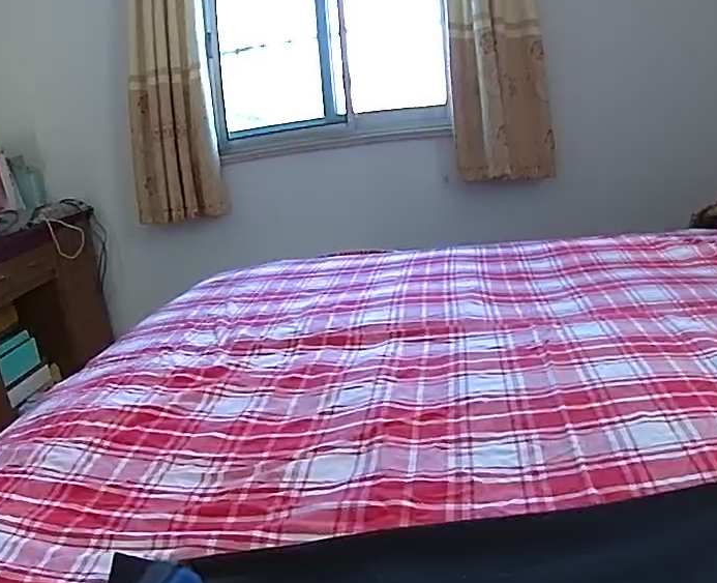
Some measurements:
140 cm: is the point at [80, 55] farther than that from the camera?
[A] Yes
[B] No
[A] Yes

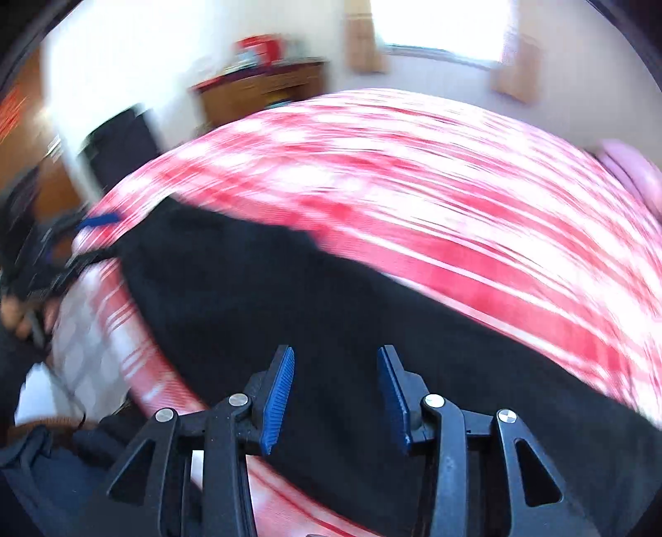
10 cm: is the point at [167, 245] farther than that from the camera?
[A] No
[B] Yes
[B] Yes

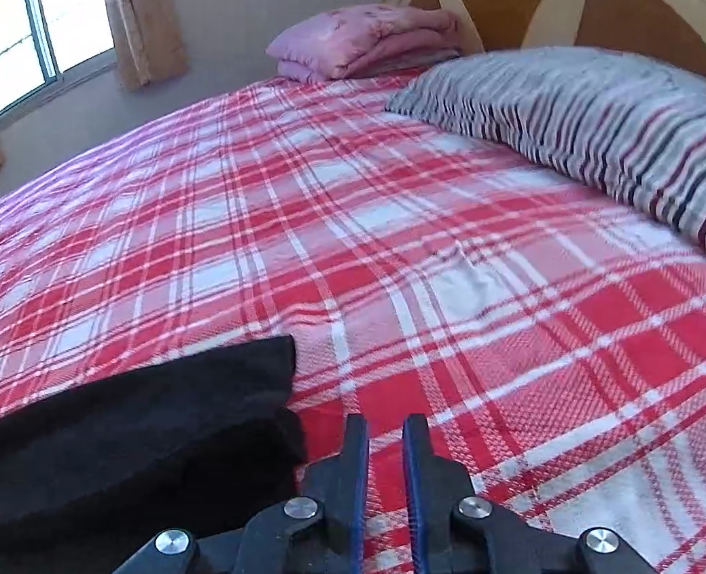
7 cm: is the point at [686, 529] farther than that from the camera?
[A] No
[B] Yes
[B] Yes

